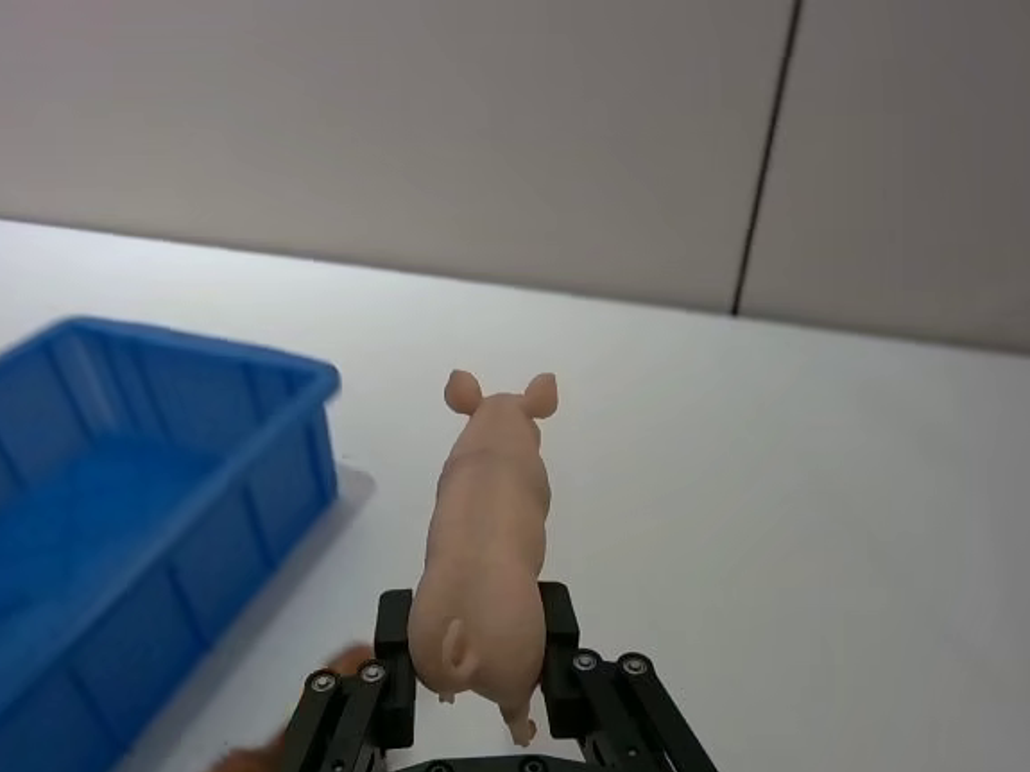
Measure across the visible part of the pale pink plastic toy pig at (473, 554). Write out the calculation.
Actual size ≈ 2.7 cm
Opposite edges: (427, 552), (543, 559)
Size in the image = √((543 - 427)² + (559 - 552)²) = 116 px
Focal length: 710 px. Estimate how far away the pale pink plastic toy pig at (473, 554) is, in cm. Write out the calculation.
Distance from the camera = focal length · actual size / size in the image = 710 · 2.7 / 116 = 16.5 cm
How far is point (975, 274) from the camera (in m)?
0.418
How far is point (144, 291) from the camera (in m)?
0.571
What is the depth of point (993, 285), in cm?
41.7
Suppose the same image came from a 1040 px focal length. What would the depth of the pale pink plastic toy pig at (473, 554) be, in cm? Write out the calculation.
Distance from the camera = focal length · actual size / size in the image = 1040 · 2.7 / 116 = 24.2 cm
